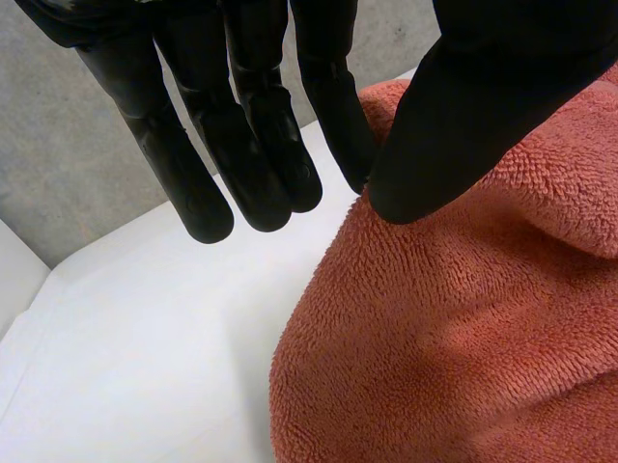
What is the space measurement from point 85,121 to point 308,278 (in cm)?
52.2

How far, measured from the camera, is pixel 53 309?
19.25 inches

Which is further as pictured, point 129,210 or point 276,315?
point 129,210

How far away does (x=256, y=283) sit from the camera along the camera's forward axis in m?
0.337

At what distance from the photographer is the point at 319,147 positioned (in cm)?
58.1

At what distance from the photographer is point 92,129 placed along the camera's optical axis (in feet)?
2.039

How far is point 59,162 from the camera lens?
2.048ft

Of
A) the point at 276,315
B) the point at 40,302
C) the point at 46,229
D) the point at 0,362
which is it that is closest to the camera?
the point at 276,315

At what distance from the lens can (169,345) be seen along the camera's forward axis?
12.29 inches

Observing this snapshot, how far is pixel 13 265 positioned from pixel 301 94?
55.6cm

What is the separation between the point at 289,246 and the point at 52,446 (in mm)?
238

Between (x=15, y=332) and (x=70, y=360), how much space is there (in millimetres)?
187

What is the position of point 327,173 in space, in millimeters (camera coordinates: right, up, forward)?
(22, 78, 480)

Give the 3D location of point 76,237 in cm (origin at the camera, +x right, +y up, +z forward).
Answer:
(-42.0, -0.5, 67.7)

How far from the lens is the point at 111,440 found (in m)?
0.252

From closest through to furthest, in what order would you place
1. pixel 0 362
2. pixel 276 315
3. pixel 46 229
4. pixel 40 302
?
pixel 276 315, pixel 0 362, pixel 40 302, pixel 46 229

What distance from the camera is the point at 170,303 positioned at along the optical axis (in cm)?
37.1

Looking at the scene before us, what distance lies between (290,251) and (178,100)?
1.403 feet

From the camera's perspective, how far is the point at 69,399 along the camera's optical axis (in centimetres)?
31.0

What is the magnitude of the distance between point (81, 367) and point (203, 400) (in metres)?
0.166

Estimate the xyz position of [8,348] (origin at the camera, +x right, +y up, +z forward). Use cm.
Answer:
(-35.7, -13.5, 44.4)

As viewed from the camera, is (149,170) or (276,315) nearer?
(276,315)

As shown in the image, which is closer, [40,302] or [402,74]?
[40,302]
